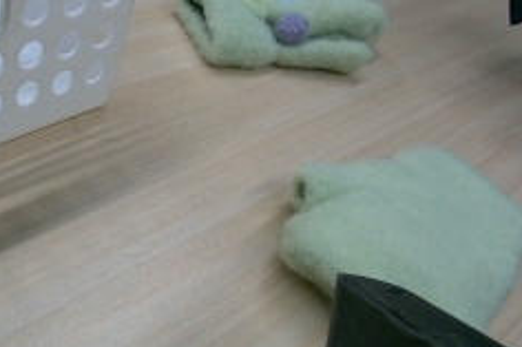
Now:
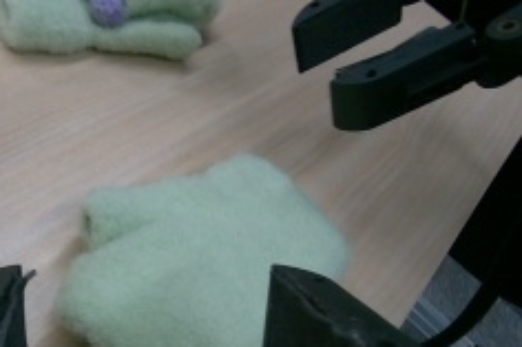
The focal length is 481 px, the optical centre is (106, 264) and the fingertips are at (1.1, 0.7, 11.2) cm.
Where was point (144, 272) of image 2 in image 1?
[361, 222]
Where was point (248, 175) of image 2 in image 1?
[432, 161]
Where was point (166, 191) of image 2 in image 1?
[362, 168]
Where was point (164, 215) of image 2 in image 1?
[366, 185]
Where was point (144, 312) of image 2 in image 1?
[366, 251]
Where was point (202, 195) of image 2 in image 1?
[395, 173]
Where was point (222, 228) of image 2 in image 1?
[418, 197]
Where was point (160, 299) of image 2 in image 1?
[377, 242]
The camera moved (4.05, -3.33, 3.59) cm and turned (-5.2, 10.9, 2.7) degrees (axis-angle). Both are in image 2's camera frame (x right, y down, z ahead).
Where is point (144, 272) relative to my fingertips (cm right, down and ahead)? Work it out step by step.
Match in image 1: (361, 222)
Lens distortion: small
Without the rotation = (361, 222) rotated by (5.2, -10.9, -2.7) degrees = (253, 173)
Parallax in x = 253 - 144 = 109 px
Pixels from centre = 253 - 106 = 147 px
Depth = (focal length * move right - pixels from centre * move ahead) / parallax = (481 * 4.05 - 147 * 3.59) / 109 = (1948.05 - 527.73) / 109 = 1420.32 / 109 = 13.0 cm
Right of the camera = (x - centre x) * depth / focal length = (144 - 106) * 13.0 / 481 = 1.0 cm
Down from the camera = (y - centre y) * depth / focal length = (272 - 264) * 13.0 / 481 = 0.2 cm
Offset = (right, down, depth) - fingertips = (1.0, 0.2, 13.0) - (1.1, 0.7, 11.2) = (-0.1, -0.5, 1.8) cm
Between the fingers? no
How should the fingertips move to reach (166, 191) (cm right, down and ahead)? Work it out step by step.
Match in image 1: (362, 168)
Lens distortion: small
Without the rotation = (362, 168) rotated by (5.2, -10.9, -2.7) degrees = (253, 121)
Parallax in x = 253 - 166 = 87 px
Pixels from centre = 253 - 106 = 147 px
Depth = (focal length * move right - pixels from centre * move ahead) / parallax = (481 * 4.05 - 147 * 3.59) / 87 = (1948.05 - 527.73) / 87 = 1420.32 / 87 = 16.3 cm
Right of the camera = (x - centre x) * depth / focal length = (166 - 106) * 16.3 / 481 = 2.0 cm
Down from the camera = (y - centre y) * depth / focal length = (191 - 264) * 16.3 / 481 = -2.5 cm
Offset = (right, down, depth) - fingertips = (2.0, -2.5, 16.3) - (1.1, 0.7, 11.2) = (0.9, -3.2, 5.1) cm
Between the fingers? no
